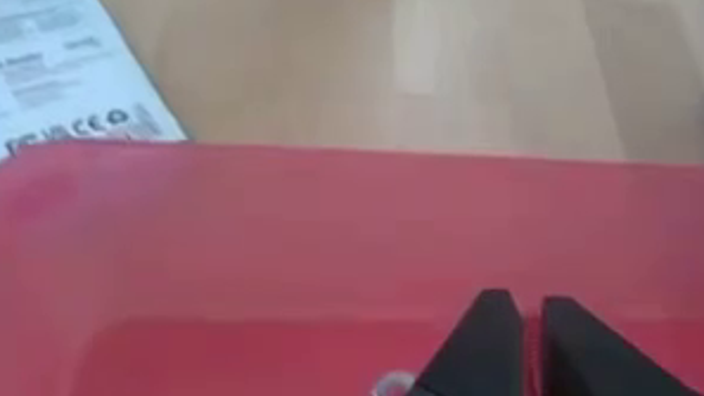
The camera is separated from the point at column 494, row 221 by 22 cm.
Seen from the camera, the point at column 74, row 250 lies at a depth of 22 cm.
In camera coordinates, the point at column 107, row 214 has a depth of 21 cm.
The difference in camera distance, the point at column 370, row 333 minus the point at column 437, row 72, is -8 cm.
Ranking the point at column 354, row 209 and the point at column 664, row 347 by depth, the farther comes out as the point at column 664, row 347.
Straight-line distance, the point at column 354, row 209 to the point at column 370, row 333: 5 cm.
